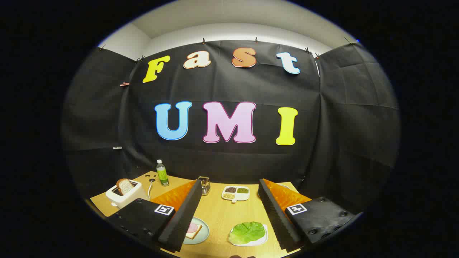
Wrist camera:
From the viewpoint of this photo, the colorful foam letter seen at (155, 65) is 31 inches away.
